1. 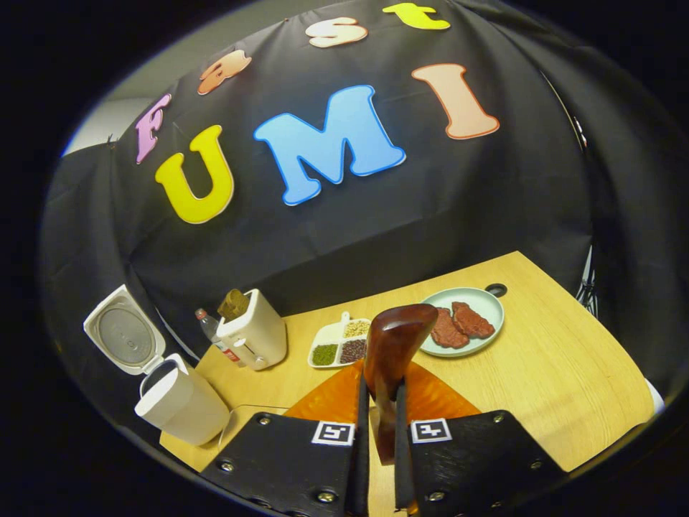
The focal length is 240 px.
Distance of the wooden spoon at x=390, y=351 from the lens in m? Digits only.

0.090

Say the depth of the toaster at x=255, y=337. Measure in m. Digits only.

0.522

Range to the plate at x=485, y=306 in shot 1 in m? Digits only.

0.416

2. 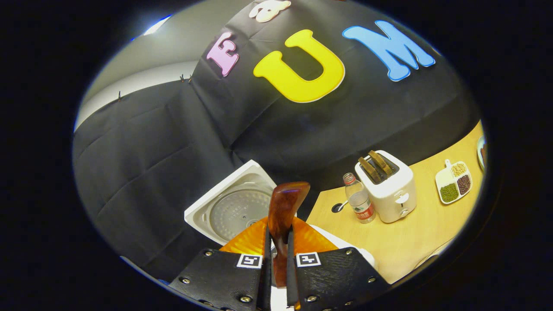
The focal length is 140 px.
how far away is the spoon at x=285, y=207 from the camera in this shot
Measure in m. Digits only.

0.098

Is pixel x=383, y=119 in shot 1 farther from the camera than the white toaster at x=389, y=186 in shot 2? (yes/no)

yes

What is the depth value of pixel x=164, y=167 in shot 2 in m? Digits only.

0.574

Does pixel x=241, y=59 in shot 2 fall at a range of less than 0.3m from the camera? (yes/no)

no

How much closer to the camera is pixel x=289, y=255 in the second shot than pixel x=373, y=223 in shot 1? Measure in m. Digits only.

0.558

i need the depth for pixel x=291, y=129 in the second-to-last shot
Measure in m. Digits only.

0.558

